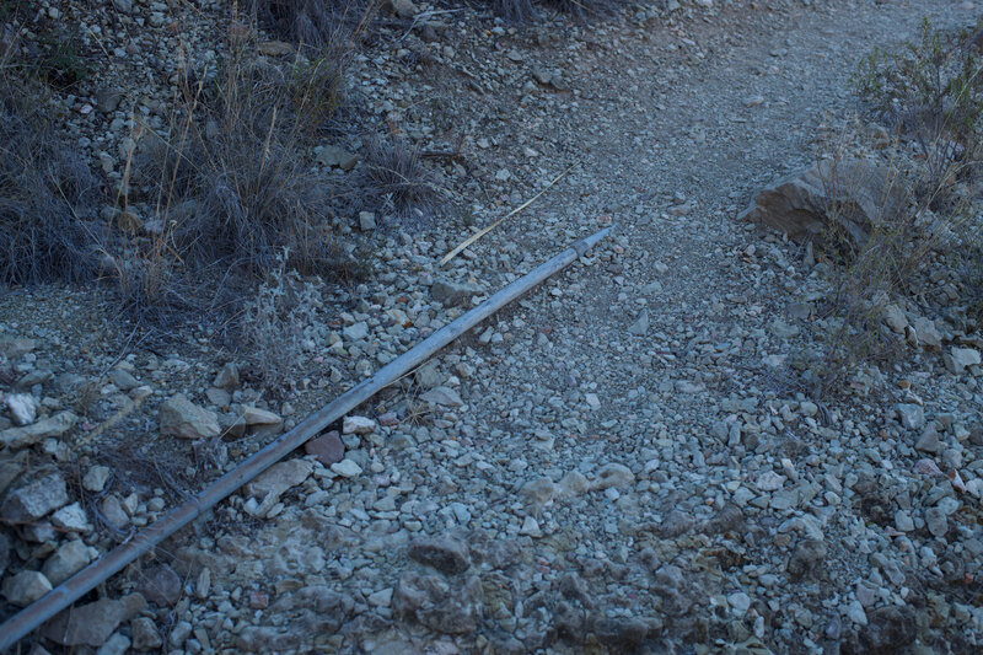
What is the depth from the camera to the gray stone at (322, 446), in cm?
281.6
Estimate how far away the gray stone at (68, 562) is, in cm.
223.6
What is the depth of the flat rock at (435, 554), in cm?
243.8
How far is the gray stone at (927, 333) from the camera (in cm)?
346.7
